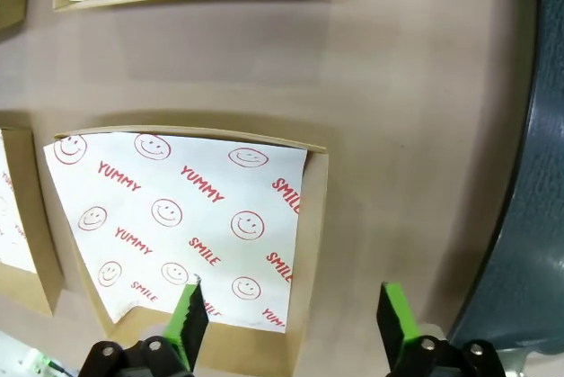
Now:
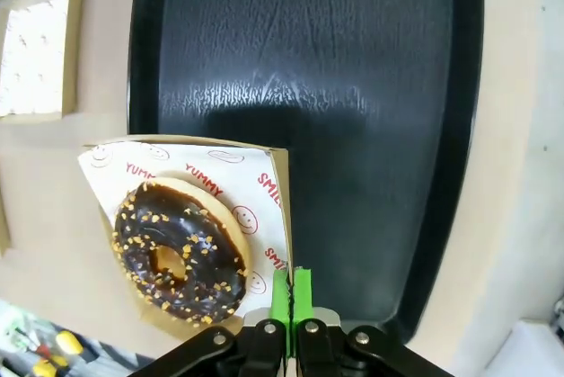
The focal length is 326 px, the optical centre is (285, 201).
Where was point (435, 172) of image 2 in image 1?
out of view
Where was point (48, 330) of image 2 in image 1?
hidden
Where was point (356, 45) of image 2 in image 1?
out of view
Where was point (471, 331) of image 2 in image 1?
hidden
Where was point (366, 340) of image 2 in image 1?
on the gripper
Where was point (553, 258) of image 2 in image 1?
out of view
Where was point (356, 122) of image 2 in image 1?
out of view
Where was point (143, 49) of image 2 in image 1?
out of view
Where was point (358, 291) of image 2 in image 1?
out of view
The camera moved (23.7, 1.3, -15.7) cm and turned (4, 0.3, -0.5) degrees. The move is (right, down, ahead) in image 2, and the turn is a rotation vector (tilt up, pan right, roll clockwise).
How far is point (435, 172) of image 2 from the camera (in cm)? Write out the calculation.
Match in image 1: out of view, so can't triangulate
Depth by eye ~ 26.7 cm
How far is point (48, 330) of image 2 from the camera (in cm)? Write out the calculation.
Match in image 1: hidden, so can't triangulate
Depth by eye ~ 61.7 cm
